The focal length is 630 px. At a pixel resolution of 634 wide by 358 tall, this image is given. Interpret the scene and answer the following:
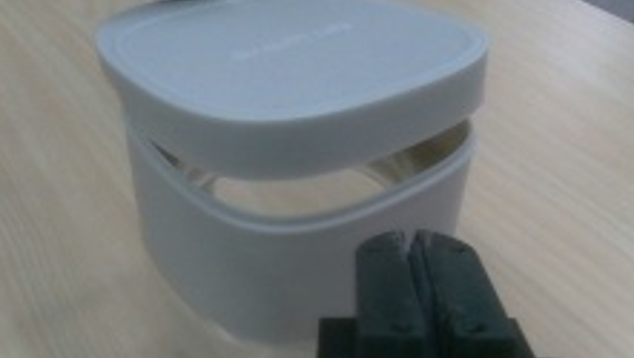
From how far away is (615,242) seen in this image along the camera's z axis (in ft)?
0.905

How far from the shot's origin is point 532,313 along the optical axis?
23.8 cm

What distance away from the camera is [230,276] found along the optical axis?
127mm

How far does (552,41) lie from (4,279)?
14.84 inches

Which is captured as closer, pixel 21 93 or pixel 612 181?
pixel 612 181

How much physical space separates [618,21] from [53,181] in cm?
41.9

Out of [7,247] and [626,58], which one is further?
[626,58]

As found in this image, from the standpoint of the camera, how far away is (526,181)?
12.13 inches

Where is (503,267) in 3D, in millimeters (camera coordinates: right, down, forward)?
(79, 38, 258)

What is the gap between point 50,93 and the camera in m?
0.348

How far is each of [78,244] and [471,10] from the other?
1.125ft

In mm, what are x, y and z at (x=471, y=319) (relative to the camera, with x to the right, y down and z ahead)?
(20, 18, 77)

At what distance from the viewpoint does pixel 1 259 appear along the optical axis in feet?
0.816

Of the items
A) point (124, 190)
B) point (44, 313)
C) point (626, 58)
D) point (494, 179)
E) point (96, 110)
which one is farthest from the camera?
point (626, 58)

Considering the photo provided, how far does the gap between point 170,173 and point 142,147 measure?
13 mm

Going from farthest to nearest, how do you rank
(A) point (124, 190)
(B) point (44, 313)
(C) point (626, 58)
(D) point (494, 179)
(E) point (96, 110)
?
(C) point (626, 58), (E) point (96, 110), (D) point (494, 179), (A) point (124, 190), (B) point (44, 313)

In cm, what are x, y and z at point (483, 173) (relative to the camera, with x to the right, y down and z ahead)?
(8.4, -0.3, 31.2)

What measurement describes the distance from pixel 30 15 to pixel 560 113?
0.338 m

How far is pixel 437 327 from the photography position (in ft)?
0.266

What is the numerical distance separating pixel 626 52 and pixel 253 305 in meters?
0.412

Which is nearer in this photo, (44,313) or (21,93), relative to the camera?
(44,313)

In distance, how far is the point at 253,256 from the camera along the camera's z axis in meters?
0.124

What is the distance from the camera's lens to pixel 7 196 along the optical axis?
0.279 meters
